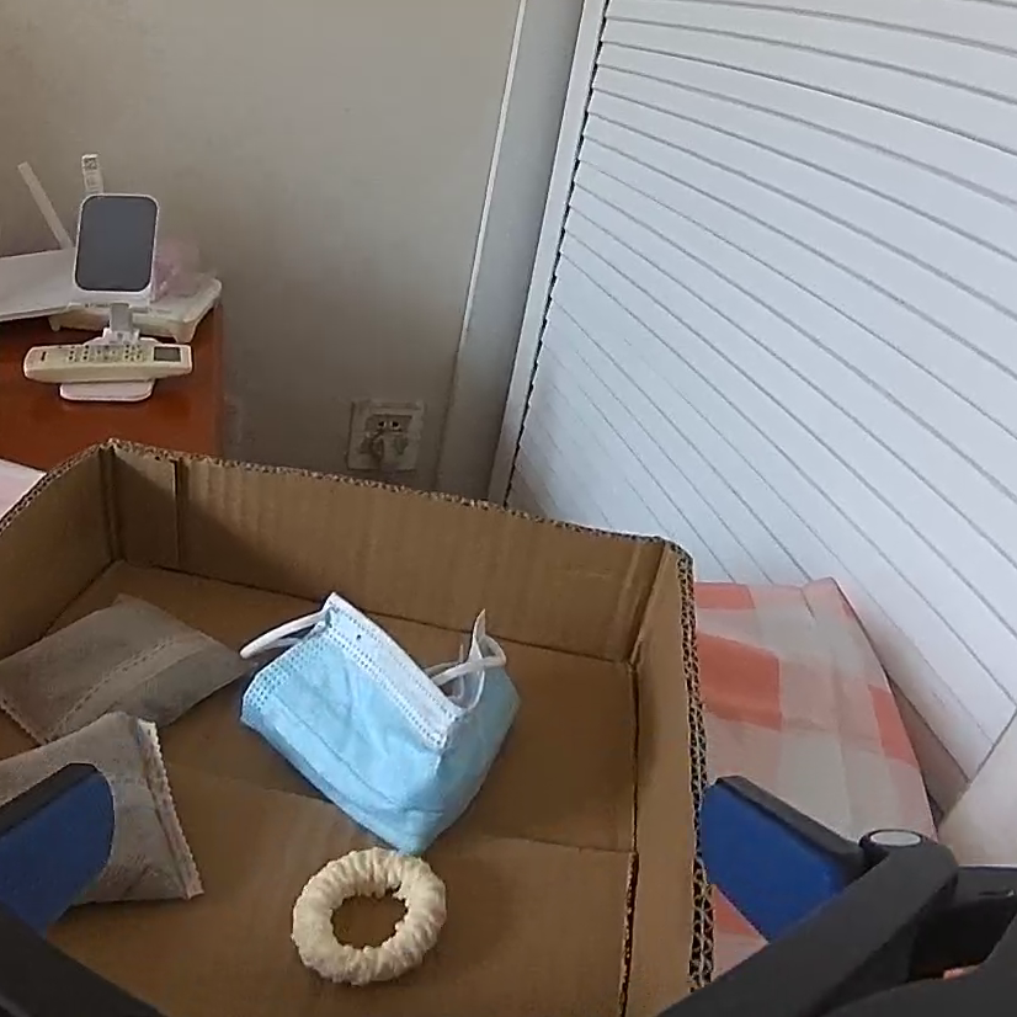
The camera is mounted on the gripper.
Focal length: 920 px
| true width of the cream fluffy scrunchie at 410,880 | 44 millimetres |
